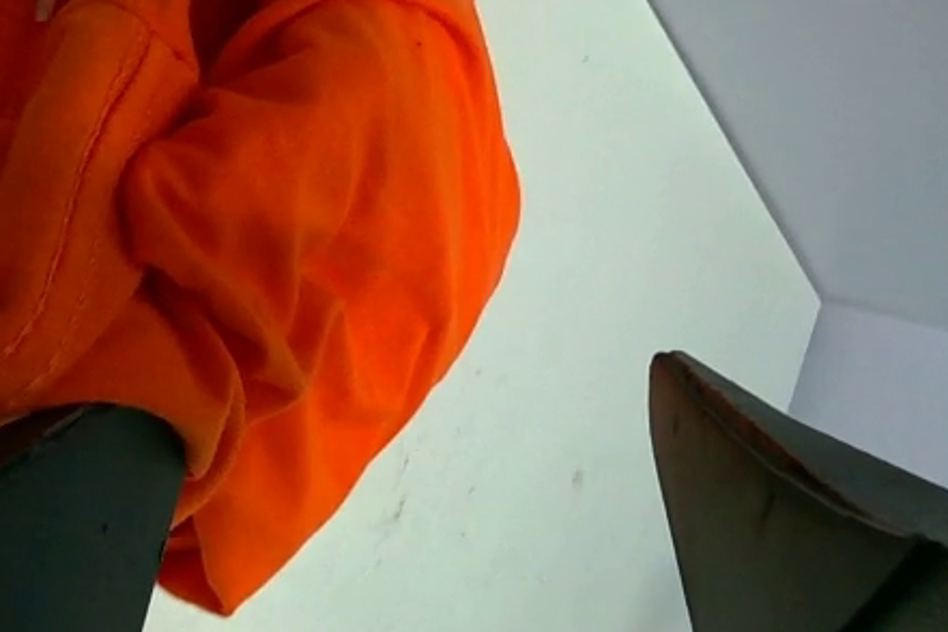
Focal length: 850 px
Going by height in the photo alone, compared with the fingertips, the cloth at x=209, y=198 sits higher.
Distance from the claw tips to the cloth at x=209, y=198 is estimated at 1.9 inches.
